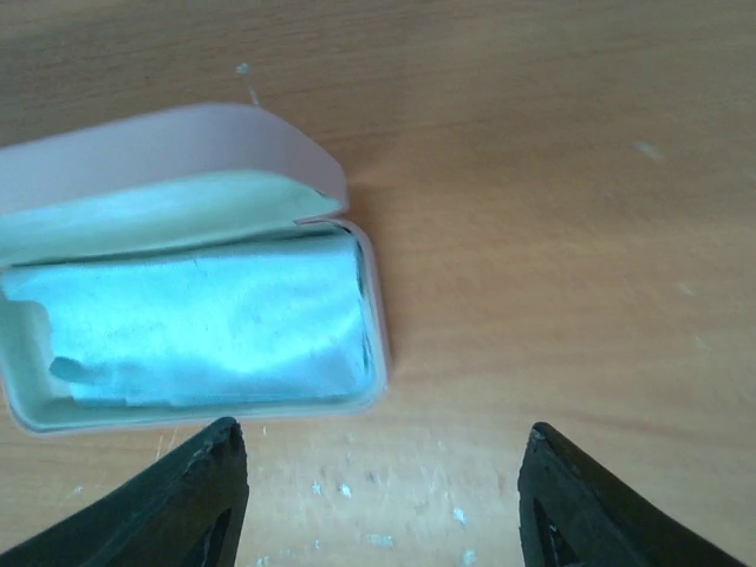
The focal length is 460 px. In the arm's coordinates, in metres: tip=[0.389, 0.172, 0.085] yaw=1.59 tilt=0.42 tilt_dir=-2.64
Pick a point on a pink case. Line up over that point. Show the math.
Pink case: pixel (184, 142)
Where the gripper would land: (428, 346)
Error right in the picture ≈ -0.036 m
Error up in the picture ≈ 0.060 m
Picture right, in the arm's axes = (cos(yaw), sin(yaw)) = (cos(1.59), sin(1.59)) = (-0.019, 1.000)
Picture up, in the arm's axes = (-sin(yaw), cos(yaw)) = (-1.000, -0.019)
Move = error right × picture right + error up × picture up = -0.036 × (-0.019, 1.000) + 0.060 × (-1.000, -0.019) = (-0.059, -0.037) m
Target = tip + move = (0.389, 0.172) + (-0.059, -0.037) = (0.330, 0.135) m
Length of the move = √((-0.059)² + (-0.037)²) = 0.070 m
Lined up already (within 0.02 m)? 0.070 ≥ 0.02, so no
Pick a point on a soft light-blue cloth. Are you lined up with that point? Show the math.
Soft light-blue cloth: pixel (258, 321)
Where the gripper would land: (428, 346)
Error right in the picture ≈ -0.059 m
Error up in the picture ≈ 0.010 m
Picture right, in the arm's axes = (cos(yaw), sin(yaw)) = (cos(1.59), sin(1.59)) = (-0.019, 1.000)
Picture up, in the arm's axes = (-sin(yaw), cos(yaw)) = (-1.000, -0.019)
Move = error right × picture right + error up × picture up = -0.059 × (-0.019, 1.000) + 0.010 × (-1.000, -0.019) = (-0.009, -0.059) m
Target = tip + move = (0.389, 0.172) + (-0.009, -0.059) = (0.380, 0.113) m
Length of the move = √((-0.009)² + (-0.059)²) = 0.060 m
Lined up (within 0.02 m)? 0.060 ≥ 0.02, so no
